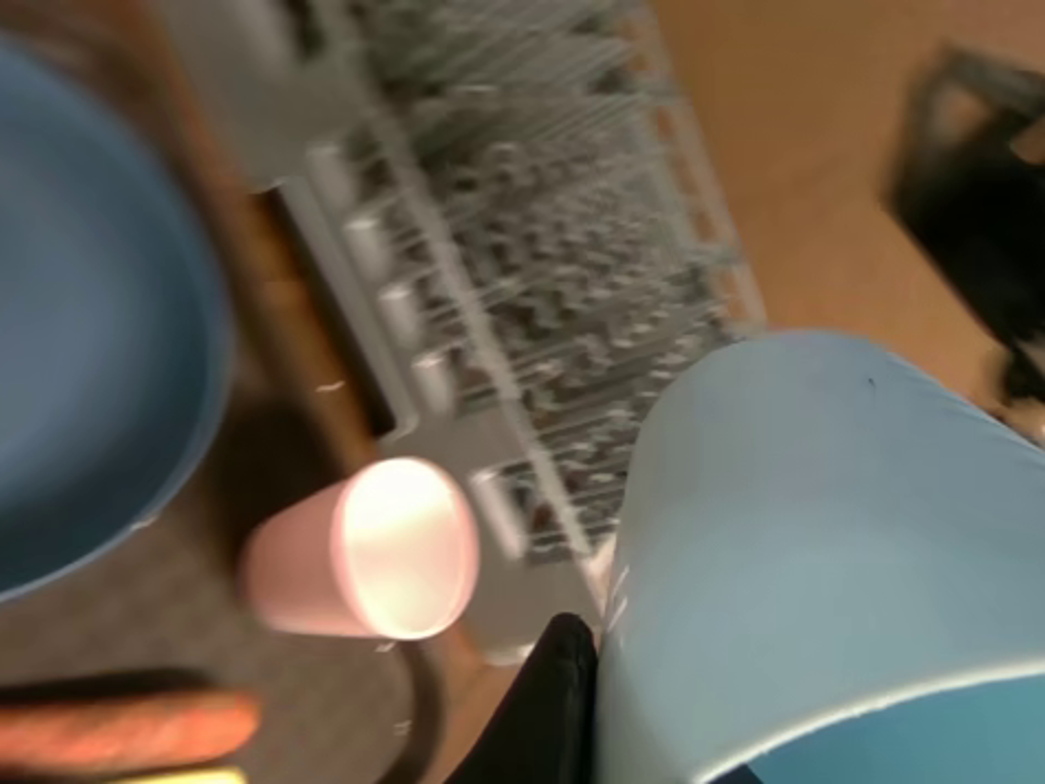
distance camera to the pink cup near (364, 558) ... 287mm.
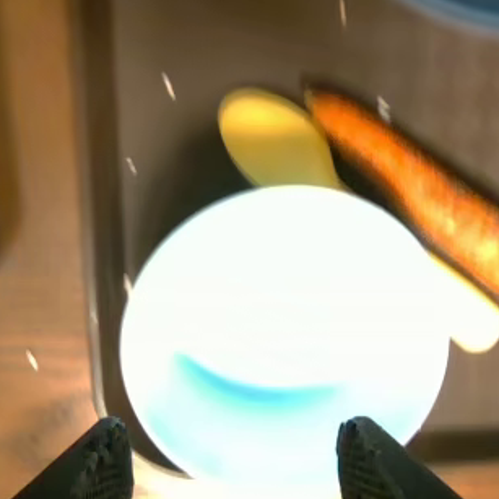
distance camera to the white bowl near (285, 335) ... 239mm.
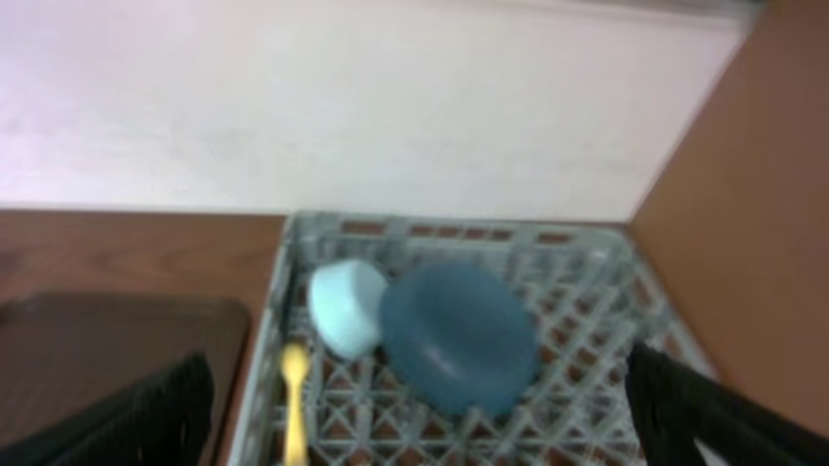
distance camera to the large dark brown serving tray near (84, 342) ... 500mm.
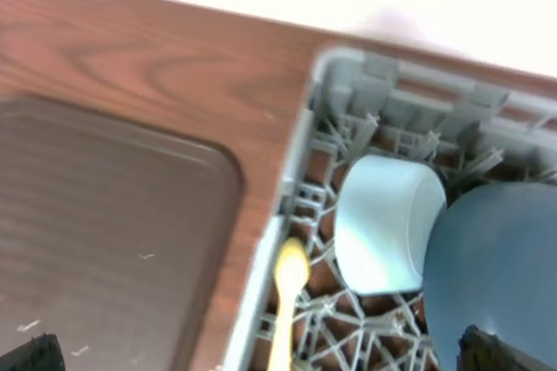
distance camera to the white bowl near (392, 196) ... 294mm.
